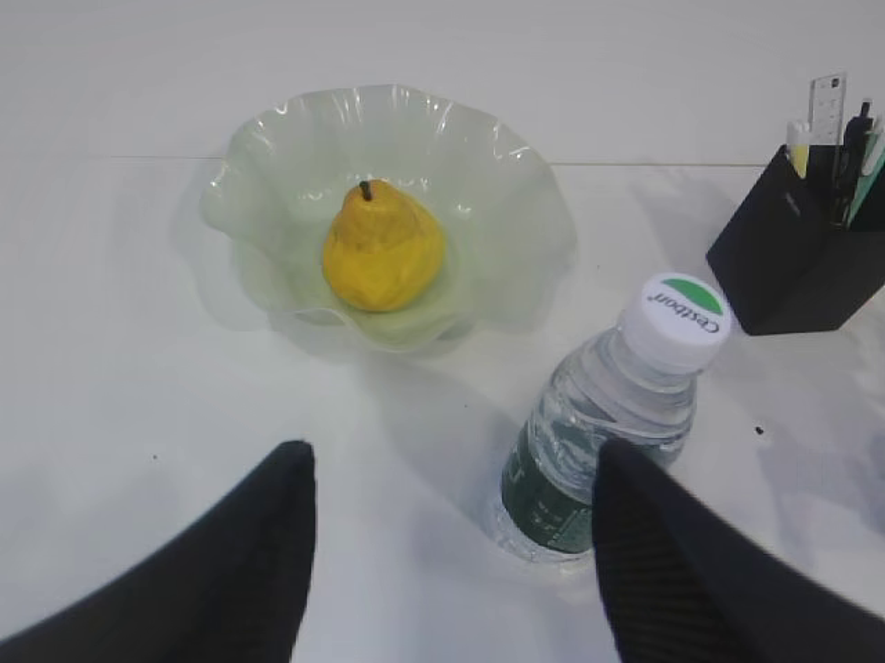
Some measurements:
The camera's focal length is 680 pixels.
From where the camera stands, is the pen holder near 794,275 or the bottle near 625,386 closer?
The bottle.

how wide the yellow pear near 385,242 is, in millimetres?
67 millimetres.

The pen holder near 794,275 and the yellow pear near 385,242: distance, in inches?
9.7 inches.

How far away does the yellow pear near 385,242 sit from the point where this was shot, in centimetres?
37.0 centimetres.

